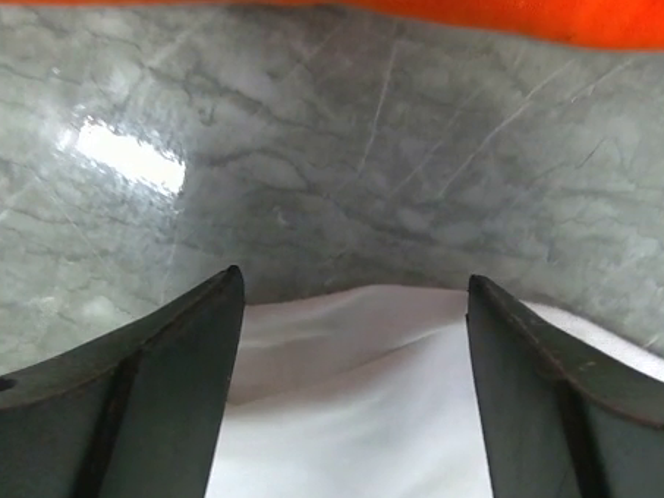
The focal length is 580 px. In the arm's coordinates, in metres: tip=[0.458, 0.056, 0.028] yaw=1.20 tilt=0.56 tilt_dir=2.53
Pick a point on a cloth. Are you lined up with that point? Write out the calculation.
Cloth: at (351, 463)
Spot straight below the gripper: (348, 262)
Gap right in the picture: about 0.001 m
Gap up in the picture: about -0.075 m
Picture right, in the arm's axes = (cos(yaw), sin(yaw)) = (cos(1.20), sin(1.20)) = (0.362, 0.932)
Picture up, in the arm's axes = (-sin(yaw), cos(yaw)) = (-0.932, 0.362)
Move = gap right * picture right + gap up * picture up = 0.001 * (0.362, 0.932) + (-0.075) * (-0.932, 0.362) = (0.070, -0.026) m
Target = tip + move = (0.458, 0.056) + (0.070, -0.026) = (0.528, 0.030) m
Length of the move = sqrt(0.070^2 + (-0.026)^2) = 0.075 m
Lined up (within 0.02 m)? 0.075 >= 0.02, so no
